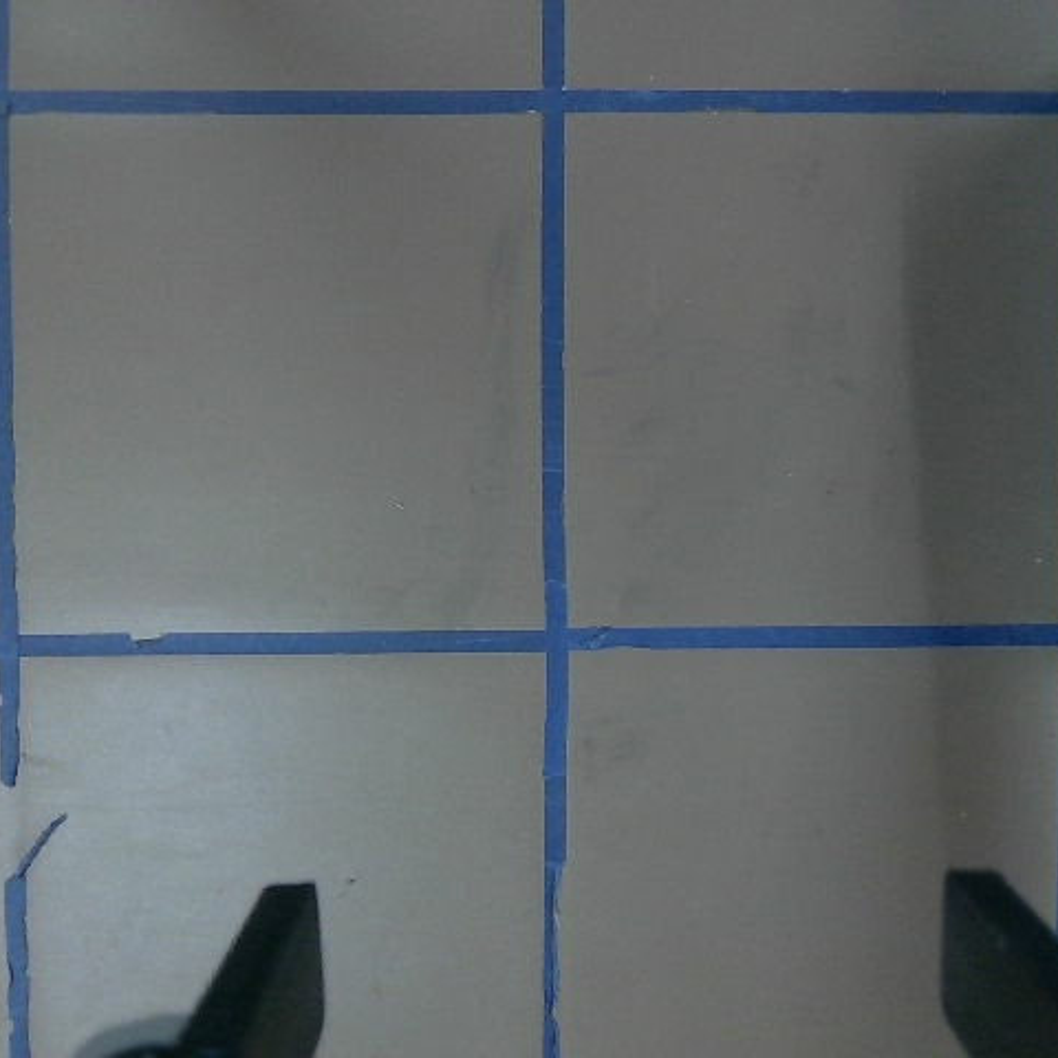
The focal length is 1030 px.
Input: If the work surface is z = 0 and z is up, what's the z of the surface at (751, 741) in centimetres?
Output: Approx. 0.0 centimeters
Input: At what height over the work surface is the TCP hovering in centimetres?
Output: Approx. 30.5 centimeters
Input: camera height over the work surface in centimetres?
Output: Approx. 46.1 centimeters
